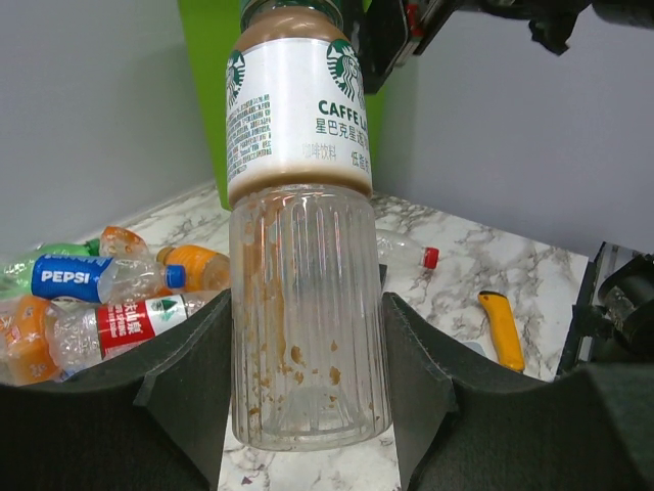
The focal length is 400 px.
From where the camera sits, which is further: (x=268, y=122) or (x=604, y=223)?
(x=604, y=223)

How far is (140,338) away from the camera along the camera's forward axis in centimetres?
42.5

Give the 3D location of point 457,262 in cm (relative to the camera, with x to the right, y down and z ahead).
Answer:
(20.5, 1.9, 64.7)

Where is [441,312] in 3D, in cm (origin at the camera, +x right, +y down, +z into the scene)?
(15.3, 8.5, 55.0)

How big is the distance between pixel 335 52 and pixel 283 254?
0.07m

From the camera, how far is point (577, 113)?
617mm

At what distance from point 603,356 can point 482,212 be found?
15.36 inches

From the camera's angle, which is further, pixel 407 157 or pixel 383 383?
pixel 407 157

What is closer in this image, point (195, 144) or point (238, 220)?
point (238, 220)

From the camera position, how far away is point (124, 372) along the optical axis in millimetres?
76

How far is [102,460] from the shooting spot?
0.06 m

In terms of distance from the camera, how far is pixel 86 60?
60.9 centimetres

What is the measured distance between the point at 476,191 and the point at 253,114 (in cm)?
71.5

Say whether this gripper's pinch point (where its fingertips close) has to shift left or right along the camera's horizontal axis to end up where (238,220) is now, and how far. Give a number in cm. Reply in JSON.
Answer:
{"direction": "left", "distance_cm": 2.2}

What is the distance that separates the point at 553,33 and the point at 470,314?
0.37m

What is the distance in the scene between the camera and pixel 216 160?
0.72 metres

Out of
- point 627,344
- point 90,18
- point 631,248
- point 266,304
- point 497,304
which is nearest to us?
point 266,304

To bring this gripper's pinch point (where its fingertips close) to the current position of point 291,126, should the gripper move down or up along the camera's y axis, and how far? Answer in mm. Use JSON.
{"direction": "up", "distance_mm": 57}

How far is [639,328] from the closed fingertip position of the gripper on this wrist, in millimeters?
370

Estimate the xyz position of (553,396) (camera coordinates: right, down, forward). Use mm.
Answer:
(23, 15, 40)

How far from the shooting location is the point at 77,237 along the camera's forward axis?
2.252ft

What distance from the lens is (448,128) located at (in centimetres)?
74.4

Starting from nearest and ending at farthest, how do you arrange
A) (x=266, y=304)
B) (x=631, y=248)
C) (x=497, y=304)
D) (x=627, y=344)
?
(x=266, y=304) → (x=627, y=344) → (x=497, y=304) → (x=631, y=248)

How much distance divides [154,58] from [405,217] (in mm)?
530

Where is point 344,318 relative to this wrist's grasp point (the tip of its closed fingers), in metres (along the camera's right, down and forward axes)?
(0.011, 0.001, -0.033)

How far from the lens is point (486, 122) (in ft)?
2.29

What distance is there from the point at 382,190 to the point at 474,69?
30.8 cm
